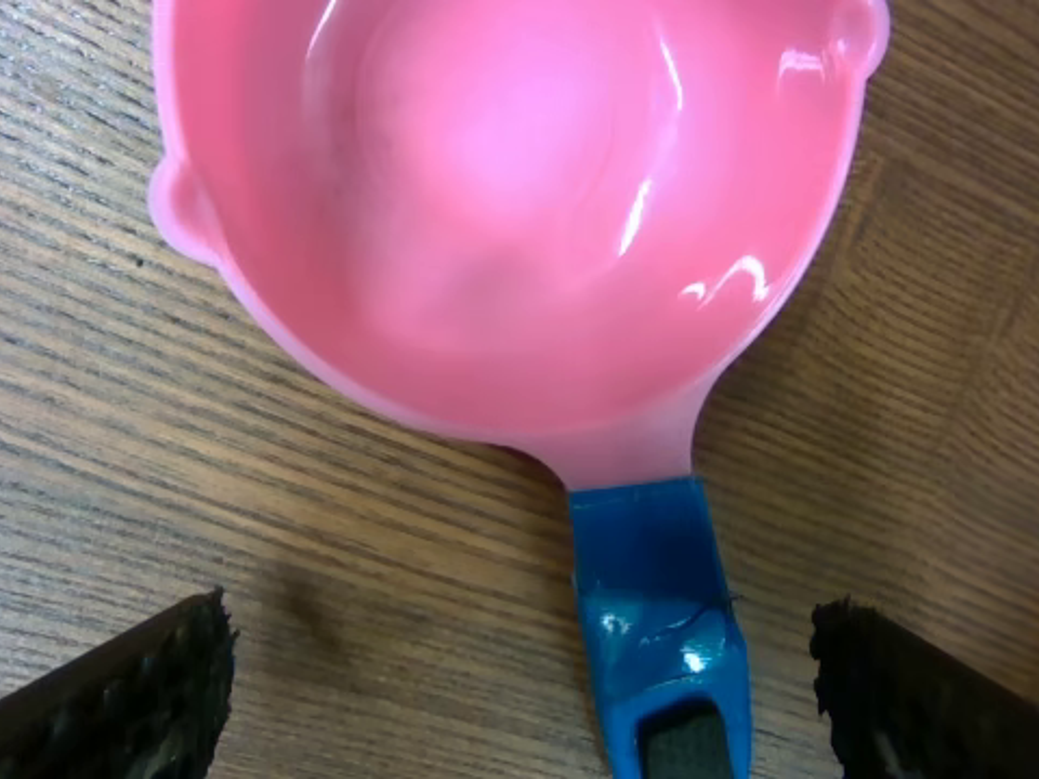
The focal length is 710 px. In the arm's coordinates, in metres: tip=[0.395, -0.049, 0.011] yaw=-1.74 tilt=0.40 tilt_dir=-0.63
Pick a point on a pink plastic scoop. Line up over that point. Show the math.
Pink plastic scoop: pixel (496, 197)
Spot straight below the gripper: (510, 583)
Offset right in the picture ≈ -0.003 m
Offset up in the picture ≈ 0.061 m
Picture right, in the arm's axes = (cos(yaw), sin(yaw)) = (cos(-1.74), sin(-1.74)) = (-0.168, -0.986)
Picture up, in the arm's axes = (-sin(yaw), cos(yaw)) = (0.986, -0.168)
Move = offset right · picture right + offset up · picture up = -0.003 · (-0.168, -0.986) + 0.061 · (0.986, -0.168) = (0.061, -0.007) m
Goal = tip + move = (0.395, -0.049) + (0.061, -0.007) = (0.456, -0.056) m
Length of the move = √(0.061² + (-0.007)²) = 0.061 m
Lined up already (within 0.02 m)? 0.061 ≥ 0.02, so no
